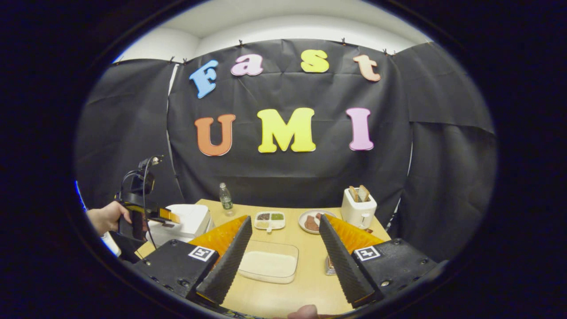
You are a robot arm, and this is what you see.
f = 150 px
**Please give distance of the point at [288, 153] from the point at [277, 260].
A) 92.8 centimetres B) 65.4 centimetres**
B

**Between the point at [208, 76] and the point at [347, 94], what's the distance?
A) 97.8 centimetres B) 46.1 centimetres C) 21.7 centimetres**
A

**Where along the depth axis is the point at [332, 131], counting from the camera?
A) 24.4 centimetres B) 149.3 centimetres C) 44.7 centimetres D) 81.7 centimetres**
D

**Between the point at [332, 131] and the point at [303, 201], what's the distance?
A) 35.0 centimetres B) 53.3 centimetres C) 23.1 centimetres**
B

